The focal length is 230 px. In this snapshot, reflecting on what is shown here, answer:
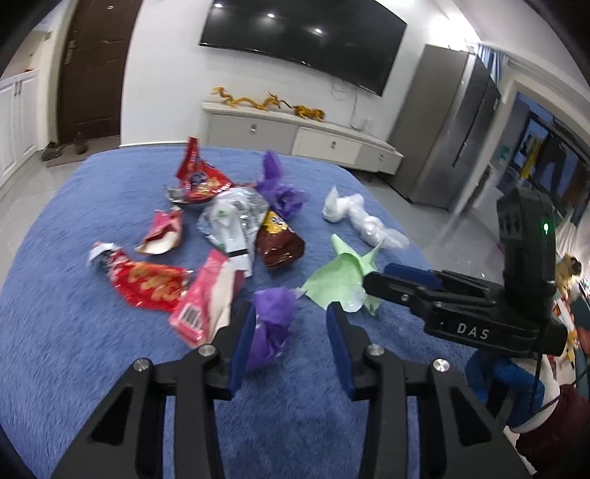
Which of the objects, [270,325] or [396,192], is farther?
[396,192]

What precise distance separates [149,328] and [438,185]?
2572 mm

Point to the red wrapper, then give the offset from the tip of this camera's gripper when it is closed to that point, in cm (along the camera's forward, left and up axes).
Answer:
(148, 282), offset (2.5, 11.6, 0.7)

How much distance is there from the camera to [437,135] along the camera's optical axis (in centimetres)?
155.0

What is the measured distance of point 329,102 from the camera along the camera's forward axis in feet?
5.196

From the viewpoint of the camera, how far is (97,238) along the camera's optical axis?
178mm

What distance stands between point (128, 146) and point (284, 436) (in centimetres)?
182.3

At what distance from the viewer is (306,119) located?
1.467 meters

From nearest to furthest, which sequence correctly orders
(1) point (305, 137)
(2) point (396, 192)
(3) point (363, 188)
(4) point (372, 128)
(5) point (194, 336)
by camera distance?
(5) point (194, 336) < (3) point (363, 188) < (1) point (305, 137) < (4) point (372, 128) < (2) point (396, 192)

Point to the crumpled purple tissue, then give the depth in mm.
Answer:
(271,328), 149 mm

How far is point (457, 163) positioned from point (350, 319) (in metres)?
2.532

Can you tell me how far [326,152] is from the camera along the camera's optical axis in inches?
63.99

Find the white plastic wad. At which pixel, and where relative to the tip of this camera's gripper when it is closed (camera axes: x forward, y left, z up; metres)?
(363, 217), offset (0.167, -0.099, 0.076)

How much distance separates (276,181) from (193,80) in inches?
58.77

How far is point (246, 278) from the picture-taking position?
0.674 feet

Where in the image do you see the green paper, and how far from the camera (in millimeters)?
(341, 278), 211 millimeters

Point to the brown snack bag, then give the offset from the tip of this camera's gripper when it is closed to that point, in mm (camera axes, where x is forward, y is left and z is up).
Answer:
[278,243], offset (75, 12, 39)

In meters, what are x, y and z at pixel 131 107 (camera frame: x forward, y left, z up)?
(1.023, 1.094, 0.958)

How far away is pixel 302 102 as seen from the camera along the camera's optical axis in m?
1.514

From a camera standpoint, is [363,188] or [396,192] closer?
[363,188]

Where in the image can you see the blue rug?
[92,206]

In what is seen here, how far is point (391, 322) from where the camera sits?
211mm

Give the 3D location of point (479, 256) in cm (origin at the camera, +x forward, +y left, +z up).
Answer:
(172.3, -191.0, -8.6)
